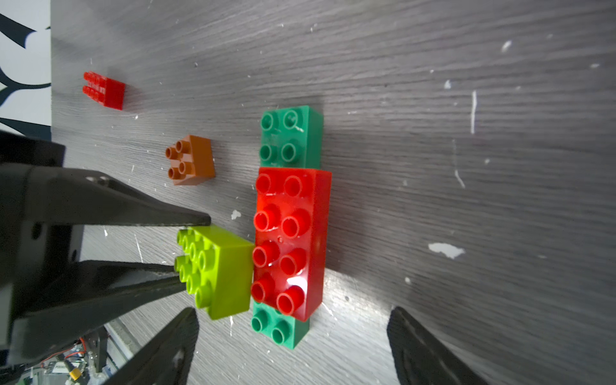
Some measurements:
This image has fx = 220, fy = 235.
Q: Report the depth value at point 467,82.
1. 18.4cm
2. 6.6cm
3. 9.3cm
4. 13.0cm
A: 3
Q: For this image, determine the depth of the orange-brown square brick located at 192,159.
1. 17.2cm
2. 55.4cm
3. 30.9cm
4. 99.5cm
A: 1
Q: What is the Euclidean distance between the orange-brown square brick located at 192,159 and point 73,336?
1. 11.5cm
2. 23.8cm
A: 1
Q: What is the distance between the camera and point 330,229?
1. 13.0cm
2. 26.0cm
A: 1
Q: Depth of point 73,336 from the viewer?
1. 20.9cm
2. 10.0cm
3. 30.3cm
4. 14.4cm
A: 2
